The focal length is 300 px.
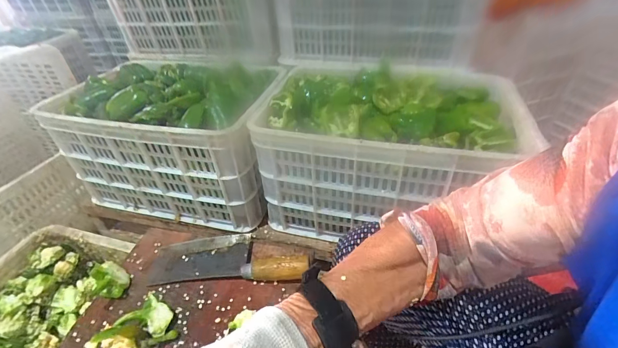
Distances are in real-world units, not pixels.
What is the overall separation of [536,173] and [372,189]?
14.45 inches

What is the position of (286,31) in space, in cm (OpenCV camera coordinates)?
(-5.9, -37.5, 80.6)

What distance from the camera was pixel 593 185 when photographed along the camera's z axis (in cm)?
19.3

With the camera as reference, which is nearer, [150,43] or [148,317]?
[148,317]

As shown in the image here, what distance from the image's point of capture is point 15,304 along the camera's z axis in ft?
1.610

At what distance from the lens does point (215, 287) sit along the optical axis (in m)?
0.449

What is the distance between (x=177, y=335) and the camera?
0.398 m

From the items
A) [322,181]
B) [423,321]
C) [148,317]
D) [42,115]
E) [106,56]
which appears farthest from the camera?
[106,56]

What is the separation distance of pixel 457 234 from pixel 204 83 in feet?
2.641

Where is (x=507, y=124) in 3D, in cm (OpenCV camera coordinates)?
(40.3, -10.0, 62.0)

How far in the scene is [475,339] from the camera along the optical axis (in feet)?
1.080

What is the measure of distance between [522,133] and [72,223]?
1212 millimetres

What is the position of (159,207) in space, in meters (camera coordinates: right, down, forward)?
(-0.398, 0.090, 0.813)

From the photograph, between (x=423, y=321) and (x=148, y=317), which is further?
(x=148, y=317)

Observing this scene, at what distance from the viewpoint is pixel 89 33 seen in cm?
193.0

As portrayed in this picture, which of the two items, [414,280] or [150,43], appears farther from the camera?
[150,43]

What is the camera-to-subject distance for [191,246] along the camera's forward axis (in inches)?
19.86

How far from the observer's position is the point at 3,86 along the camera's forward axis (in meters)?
1.014

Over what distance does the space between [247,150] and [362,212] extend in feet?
0.919

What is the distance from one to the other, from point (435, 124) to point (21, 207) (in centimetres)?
104.3

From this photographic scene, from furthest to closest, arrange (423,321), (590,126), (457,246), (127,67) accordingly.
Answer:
(127,67) > (423,321) > (457,246) > (590,126)

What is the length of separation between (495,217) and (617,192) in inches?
3.01

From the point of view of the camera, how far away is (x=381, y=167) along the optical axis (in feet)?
1.811
